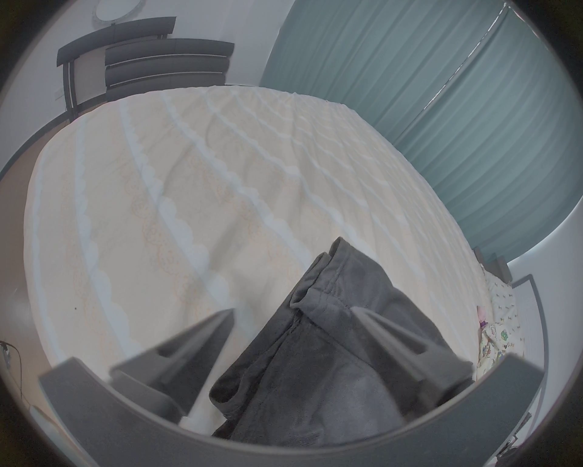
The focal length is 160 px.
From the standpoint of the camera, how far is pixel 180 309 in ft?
0.288

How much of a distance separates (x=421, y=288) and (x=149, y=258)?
352 millimetres

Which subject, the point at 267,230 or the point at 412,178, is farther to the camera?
the point at 412,178

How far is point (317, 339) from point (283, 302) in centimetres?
4.0

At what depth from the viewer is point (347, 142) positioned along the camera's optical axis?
394mm

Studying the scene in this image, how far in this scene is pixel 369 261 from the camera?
162 millimetres

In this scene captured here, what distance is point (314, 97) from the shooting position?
553 millimetres

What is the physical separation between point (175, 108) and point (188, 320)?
0.318 m

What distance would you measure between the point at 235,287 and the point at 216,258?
0.090 ft

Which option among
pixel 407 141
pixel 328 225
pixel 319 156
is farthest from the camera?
pixel 407 141

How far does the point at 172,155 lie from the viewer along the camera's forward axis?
0.482ft

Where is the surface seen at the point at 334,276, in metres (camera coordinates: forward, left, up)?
(0.139, -0.040, -0.040)

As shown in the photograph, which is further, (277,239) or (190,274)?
(277,239)

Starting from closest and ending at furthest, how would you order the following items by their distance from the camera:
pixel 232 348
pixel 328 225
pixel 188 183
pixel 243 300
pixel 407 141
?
pixel 232 348 < pixel 243 300 < pixel 188 183 < pixel 328 225 < pixel 407 141

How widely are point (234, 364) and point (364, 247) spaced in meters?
0.186

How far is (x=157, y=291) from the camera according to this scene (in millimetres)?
86

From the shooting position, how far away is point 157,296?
8.4 centimetres

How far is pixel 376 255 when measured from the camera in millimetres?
193

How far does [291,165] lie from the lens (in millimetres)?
218

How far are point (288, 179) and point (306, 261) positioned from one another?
0.364ft

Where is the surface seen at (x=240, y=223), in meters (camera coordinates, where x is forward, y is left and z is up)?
(0.142, 0.047, 0.009)

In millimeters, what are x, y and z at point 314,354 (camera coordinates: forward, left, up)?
(99, -18, -90)

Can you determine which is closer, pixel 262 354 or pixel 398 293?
pixel 262 354
